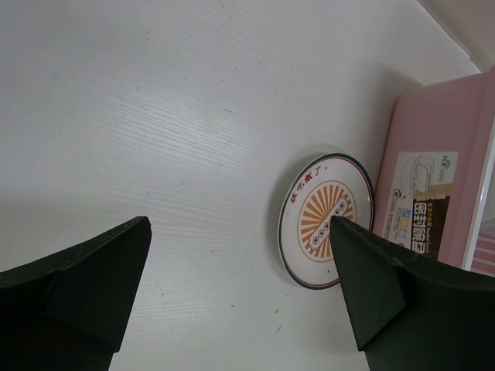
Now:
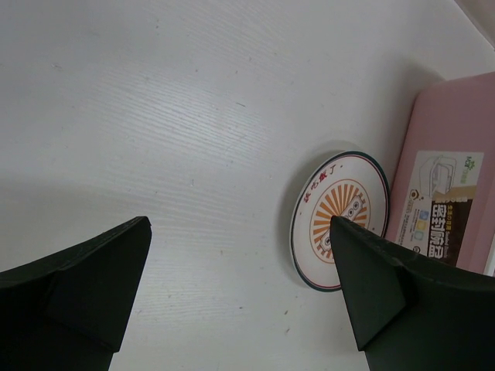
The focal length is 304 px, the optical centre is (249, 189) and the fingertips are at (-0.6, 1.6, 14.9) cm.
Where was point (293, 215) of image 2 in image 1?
[280, 215]
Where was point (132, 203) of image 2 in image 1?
[126, 204]
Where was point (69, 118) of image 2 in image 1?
[64, 124]
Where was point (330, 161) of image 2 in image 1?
[315, 163]
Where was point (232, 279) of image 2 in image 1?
[223, 278]
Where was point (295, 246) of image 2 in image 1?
[283, 246]
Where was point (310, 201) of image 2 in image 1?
[297, 201]
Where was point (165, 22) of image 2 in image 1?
[154, 35]
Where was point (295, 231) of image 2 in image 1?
[283, 231]
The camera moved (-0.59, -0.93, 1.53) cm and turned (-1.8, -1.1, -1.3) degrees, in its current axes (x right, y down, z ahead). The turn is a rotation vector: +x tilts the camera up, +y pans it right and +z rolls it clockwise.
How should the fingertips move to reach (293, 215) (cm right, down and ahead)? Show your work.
In image 1: (280, 215)
Lens distortion: small
With the camera's turn undone = (280, 215) rotated by (1.8, 1.1, 1.3) degrees = (285, 206)
Shift in y = 206 − 215 = -9 px, too small to triangulate
Depth ≈ 32.7 cm
Right of the camera = (x − centre x) × depth ÷ focal length = (293 − 249) × 32.7 ÷ 304 = 4.7 cm
Down from the camera = (y − centre y) × depth ÷ focal length = (215 − 189) × 32.7 ÷ 304 = 2.8 cm
Offset = (right, down, depth) − fingertips = (4.7, 2.8, 32.7) − (-0.6, 1.6, 14.9) = (5.3, 1.2, 17.8) cm
Between the fingers? no
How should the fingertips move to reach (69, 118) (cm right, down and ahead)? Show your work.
In image 1: (64, 124)
Lens distortion: small
With the camera's turn undone = (64, 124) rotated by (1.8, 1.1, 1.3) degrees = (72, 111)
Shift in y = 111 − 118 = -7 px, too small to triangulate
Depth ≈ 21.6 cm
Right of the camera ≈ -13.0 cm
Down from the camera ≈ -5.1 cm
Offset = (right, down, depth) − fingertips = (-13.0, -5.1, 21.6) − (-0.6, 1.6, 14.9) = (-12.4, -6.7, 6.7) cm
Between the fingers? no
